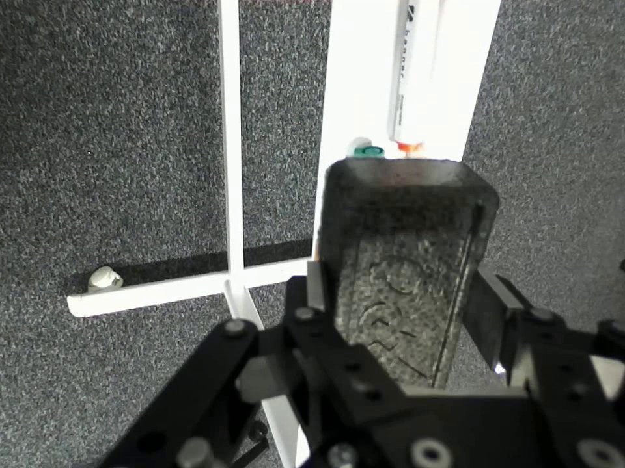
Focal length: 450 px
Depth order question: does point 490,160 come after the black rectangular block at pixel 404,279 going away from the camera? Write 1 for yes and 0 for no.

1

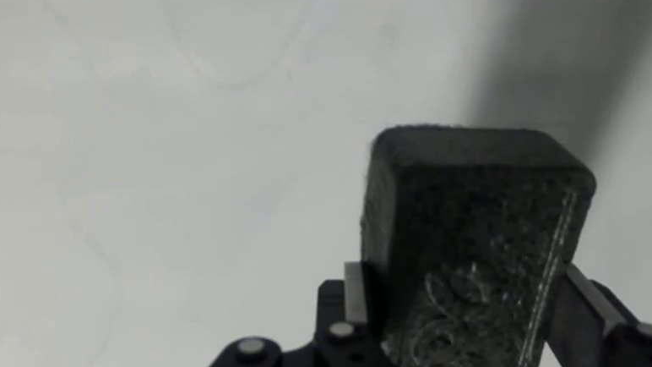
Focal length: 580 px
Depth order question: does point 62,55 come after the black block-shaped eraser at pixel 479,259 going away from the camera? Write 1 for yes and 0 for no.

1

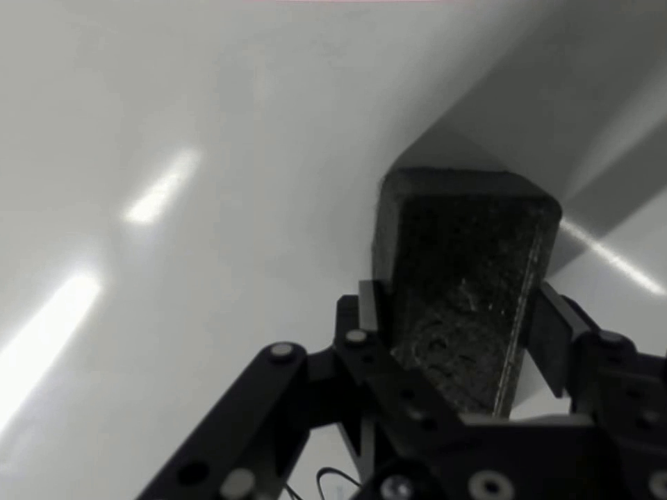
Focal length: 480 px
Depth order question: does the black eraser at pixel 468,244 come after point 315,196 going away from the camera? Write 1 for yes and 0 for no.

0

